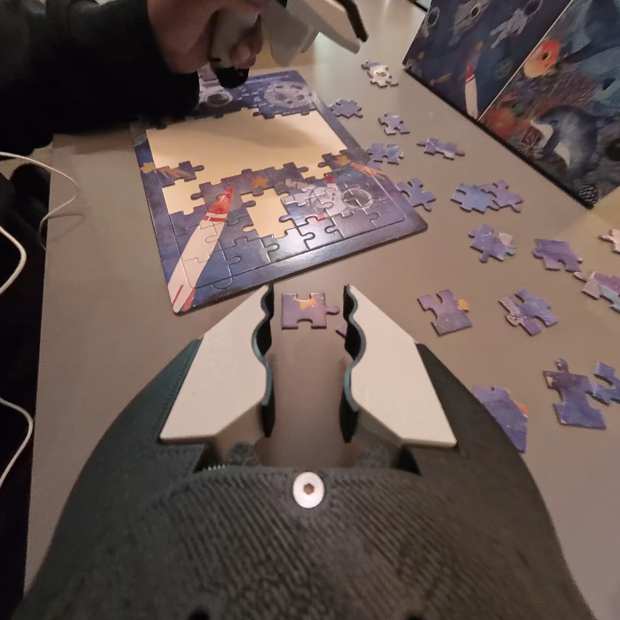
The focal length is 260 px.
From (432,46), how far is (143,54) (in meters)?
0.33

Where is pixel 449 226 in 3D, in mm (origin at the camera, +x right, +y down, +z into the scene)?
(122, -74, 228)

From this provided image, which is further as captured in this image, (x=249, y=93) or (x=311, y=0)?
(x=249, y=93)

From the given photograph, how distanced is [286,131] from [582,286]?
12.08 inches

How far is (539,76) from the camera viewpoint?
254 mm

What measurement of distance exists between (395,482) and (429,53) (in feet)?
1.54

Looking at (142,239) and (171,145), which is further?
(171,145)

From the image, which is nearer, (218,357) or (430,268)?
(218,357)

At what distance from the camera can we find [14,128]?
24.7 cm

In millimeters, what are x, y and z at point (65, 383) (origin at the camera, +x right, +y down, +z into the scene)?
(-147, 44, 157)

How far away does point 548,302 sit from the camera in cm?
19.4

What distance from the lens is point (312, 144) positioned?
27.4 centimetres

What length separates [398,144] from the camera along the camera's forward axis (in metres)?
0.28

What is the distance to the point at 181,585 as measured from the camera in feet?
0.13

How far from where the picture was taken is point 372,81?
33.9 centimetres

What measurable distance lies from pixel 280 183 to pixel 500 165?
0.23 m

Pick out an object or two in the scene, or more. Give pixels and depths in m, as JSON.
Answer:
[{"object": "board", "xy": [300, 241], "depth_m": 0.213}]

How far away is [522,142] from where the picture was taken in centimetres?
27.1
